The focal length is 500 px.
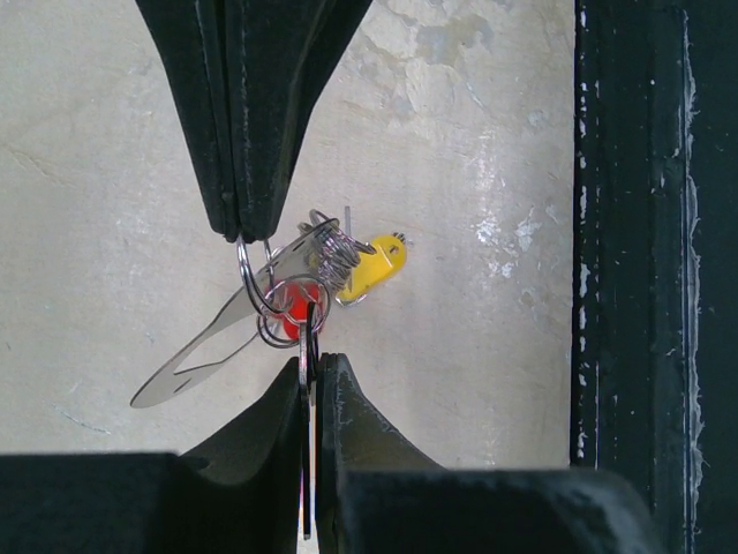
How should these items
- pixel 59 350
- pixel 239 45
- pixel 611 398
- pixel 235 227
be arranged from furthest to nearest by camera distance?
pixel 611 398 → pixel 59 350 → pixel 235 227 → pixel 239 45

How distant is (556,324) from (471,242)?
2.66 inches

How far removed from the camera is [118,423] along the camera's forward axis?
261 mm

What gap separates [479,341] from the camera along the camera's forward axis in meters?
0.28

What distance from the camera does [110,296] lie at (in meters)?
0.27

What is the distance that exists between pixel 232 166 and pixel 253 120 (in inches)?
0.45

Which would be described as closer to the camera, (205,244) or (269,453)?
(269,453)

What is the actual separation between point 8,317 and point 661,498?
0.38m

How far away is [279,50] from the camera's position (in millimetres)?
66

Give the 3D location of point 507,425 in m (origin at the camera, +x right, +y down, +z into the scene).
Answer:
(0.077, 0.083, 0.280)

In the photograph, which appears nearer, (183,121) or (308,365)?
(183,121)

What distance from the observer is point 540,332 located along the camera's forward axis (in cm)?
28.7

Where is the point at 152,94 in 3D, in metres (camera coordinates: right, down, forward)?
(-0.126, -0.106, 0.281)

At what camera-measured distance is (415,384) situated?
0.28 metres

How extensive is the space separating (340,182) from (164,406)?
0.16 m

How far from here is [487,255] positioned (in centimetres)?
28.9

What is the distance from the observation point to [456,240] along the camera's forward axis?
0.29m

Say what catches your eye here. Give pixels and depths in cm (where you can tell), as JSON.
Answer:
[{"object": "fine wire ring", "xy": [248, 287]}, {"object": "table", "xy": [23, 231], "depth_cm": 26.7}, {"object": "yellow tag", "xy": [375, 260], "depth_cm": 27.8}, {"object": "red tag", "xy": [298, 309]}]
